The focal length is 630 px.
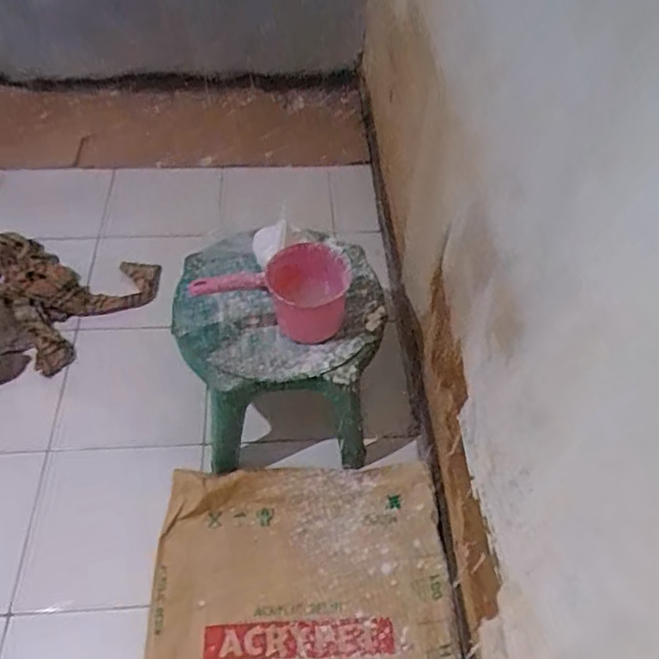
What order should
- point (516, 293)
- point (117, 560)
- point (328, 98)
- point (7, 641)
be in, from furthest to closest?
point (328, 98), point (117, 560), point (7, 641), point (516, 293)

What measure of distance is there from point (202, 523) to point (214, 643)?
19.8 centimetres

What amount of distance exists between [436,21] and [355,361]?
0.579m

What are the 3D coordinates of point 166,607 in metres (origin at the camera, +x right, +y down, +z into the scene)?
(-0.271, 0.464, 1.046)

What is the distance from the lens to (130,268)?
4.862ft

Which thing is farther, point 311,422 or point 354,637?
point 311,422

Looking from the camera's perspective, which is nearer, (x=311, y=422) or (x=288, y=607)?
(x=288, y=607)

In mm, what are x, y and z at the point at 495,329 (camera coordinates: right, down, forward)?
(217, -1, 822)

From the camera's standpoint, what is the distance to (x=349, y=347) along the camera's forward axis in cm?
103.6

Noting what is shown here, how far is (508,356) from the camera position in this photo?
0.773 metres

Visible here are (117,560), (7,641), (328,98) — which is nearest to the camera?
(7,641)

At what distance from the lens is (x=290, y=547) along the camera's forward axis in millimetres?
1106

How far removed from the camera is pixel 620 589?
526 millimetres

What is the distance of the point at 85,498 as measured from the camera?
1.218m

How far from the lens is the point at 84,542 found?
3.968 feet

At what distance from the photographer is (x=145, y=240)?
154.3 cm

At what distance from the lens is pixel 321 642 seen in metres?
1.015

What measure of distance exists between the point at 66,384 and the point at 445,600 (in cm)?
85.3

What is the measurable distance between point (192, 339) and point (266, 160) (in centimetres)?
109.1

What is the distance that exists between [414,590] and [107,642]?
1.682ft

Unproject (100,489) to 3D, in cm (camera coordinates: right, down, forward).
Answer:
(-44.6, 31.2, 122.4)

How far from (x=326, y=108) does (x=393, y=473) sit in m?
1.089
